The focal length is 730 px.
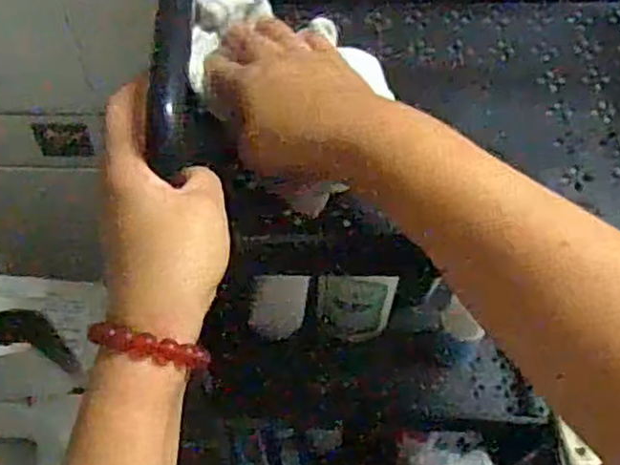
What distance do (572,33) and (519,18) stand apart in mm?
36

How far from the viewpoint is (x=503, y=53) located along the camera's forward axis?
1.655 ft

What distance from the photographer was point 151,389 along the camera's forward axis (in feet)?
1.061

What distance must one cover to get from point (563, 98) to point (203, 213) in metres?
0.265

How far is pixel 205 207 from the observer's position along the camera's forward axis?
351 mm

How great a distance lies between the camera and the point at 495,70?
49.7 cm

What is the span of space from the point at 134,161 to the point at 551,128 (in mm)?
272

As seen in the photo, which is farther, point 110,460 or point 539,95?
point 539,95

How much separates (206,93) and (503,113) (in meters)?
0.189

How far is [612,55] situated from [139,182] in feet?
1.104

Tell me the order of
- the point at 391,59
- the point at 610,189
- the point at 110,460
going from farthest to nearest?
the point at 391,59
the point at 610,189
the point at 110,460

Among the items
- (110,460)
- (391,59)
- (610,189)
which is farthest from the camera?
(391,59)

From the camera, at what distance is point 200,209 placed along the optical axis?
348 millimetres

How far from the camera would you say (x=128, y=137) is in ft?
1.130

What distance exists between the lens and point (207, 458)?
117.7 cm

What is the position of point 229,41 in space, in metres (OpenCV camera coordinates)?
(-0.050, -0.117, 0.455)

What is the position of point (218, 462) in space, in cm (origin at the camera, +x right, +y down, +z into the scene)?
(-15.2, 38.1, 118.2)

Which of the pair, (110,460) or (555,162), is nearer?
(110,460)

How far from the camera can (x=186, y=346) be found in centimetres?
32.3

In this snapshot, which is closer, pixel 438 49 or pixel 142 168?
pixel 142 168

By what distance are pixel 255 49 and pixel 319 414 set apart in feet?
2.836

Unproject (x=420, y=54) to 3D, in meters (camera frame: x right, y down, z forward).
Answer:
(0.073, -0.117, 0.500)

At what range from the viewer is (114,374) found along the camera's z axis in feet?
1.033
